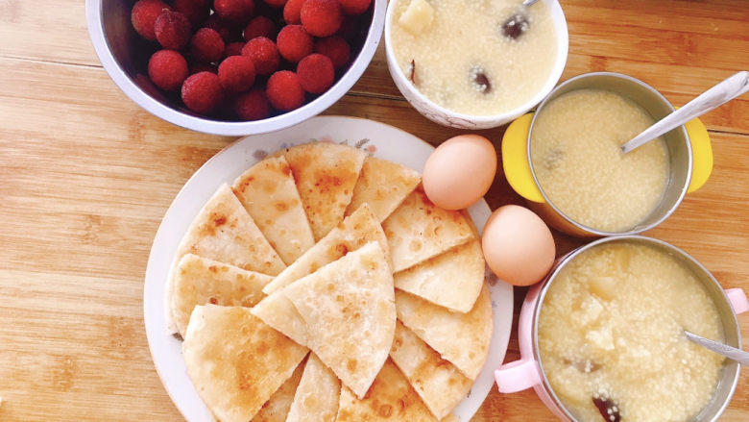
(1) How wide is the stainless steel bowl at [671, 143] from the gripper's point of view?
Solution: 11.3 cm
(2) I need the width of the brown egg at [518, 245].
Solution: 4.6 cm
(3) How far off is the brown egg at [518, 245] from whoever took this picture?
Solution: 51.8 cm
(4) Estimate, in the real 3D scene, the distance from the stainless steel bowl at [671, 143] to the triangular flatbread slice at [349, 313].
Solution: 25.6 cm
